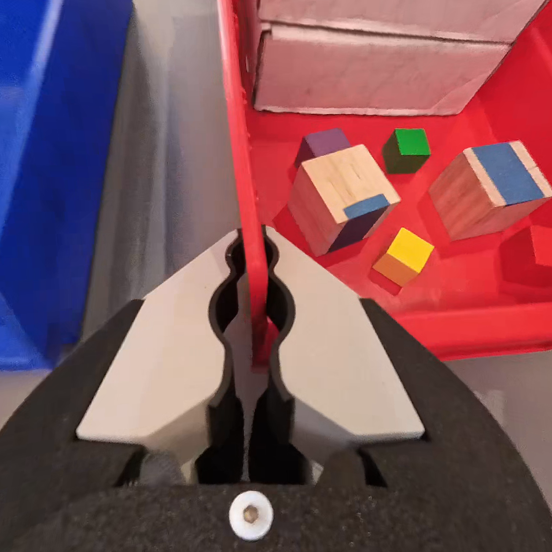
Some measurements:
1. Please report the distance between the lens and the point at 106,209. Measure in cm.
19.6
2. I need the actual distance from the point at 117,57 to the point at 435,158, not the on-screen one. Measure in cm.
21.6
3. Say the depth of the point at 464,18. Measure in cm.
19.5
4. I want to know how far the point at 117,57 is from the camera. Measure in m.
0.212
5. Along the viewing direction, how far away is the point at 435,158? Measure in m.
0.246
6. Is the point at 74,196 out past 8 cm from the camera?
yes
